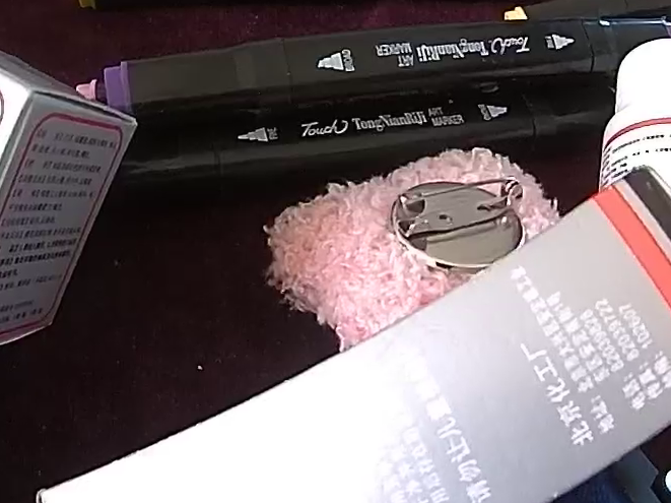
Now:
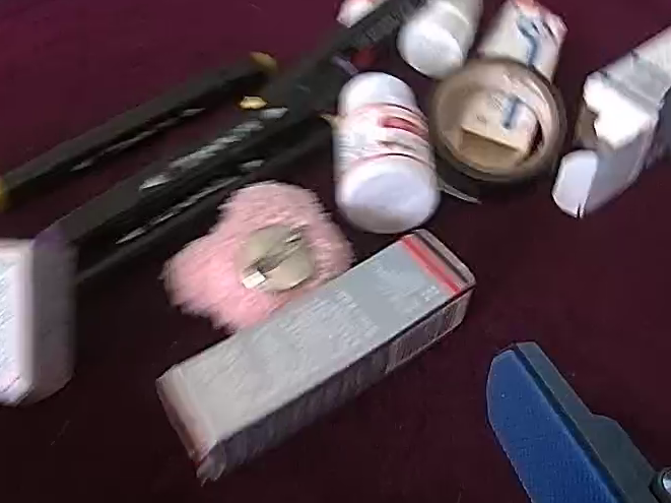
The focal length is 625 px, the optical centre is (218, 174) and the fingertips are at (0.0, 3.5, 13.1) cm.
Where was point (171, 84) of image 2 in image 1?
out of view
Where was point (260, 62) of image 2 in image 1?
out of view
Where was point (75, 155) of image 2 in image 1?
out of view
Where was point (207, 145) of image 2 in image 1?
[430, 45]
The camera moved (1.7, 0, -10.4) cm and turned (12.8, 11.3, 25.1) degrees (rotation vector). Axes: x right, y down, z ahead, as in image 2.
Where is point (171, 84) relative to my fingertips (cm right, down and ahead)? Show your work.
Same point in image 1: out of view, so can't triangulate
Depth ≈ 32.9 cm
Right of the camera = (x - centre x) × depth / focal length = (171 - 218) × 32.9 / 625 = -2.5 cm
Down from the camera = (y - centre y) × depth / focal length = (84 - 174) × 32.9 / 625 = -4.7 cm
From the fingertips = (right, down, depth) - fingertips = (-2.5, -4.7, 32.9) - (0.0, 3.5, 13.1) = (-2.5, -8.2, 19.8) cm
Between the fingers? no
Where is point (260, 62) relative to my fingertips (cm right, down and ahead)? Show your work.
Same point in image 1: out of view, so can't triangulate
Depth ≈ 30.6 cm
Right of the camera = (x - centre x) × depth / focal length = (260 - 218) × 30.6 / 625 = 2.1 cm
Down from the camera = (y - centre y) × depth / focal length = (62 - 174) × 30.6 / 625 = -5.5 cm
From the fingertips = (right, down, depth) - fingertips = (2.1, -5.5, 30.6) - (0.0, 3.5, 13.1) = (2.1, -9.0, 17.5) cm
Between the fingers? no
